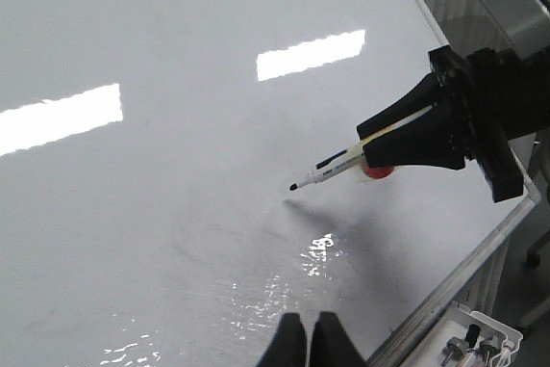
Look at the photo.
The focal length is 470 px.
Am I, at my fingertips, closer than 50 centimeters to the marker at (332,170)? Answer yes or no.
yes
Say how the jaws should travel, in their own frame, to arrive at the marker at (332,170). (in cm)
right by 2.3 centimeters, down by 2.9 centimeters, forward by 26.7 centimeters
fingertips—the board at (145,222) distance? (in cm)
23.6 centimeters
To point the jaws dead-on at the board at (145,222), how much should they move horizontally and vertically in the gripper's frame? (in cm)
left by 10.7 centimeters, down by 4.8 centimeters
